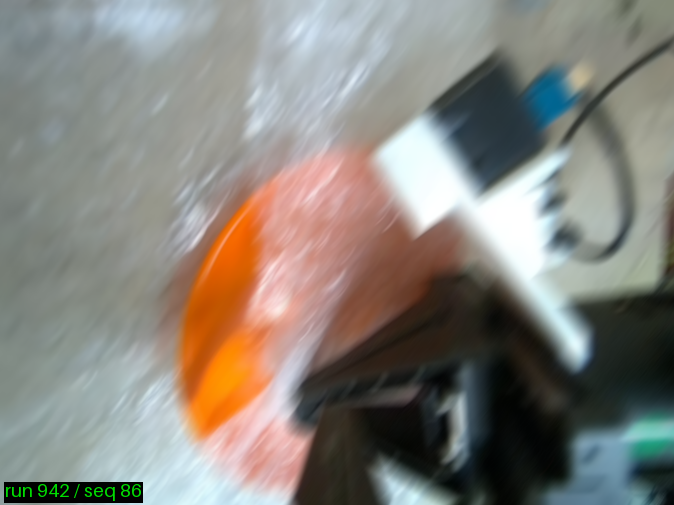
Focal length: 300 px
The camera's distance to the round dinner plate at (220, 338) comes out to twelve centimetres.
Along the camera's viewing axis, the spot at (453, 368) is ten centimetres out.
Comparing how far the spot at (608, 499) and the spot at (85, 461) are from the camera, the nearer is the spot at (608, 499).
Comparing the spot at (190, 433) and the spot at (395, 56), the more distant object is the spot at (395, 56).
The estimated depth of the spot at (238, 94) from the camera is twelve centimetres.
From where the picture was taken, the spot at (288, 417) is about thirteen centimetres away.
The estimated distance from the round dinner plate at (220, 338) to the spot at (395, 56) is fifteen centimetres.
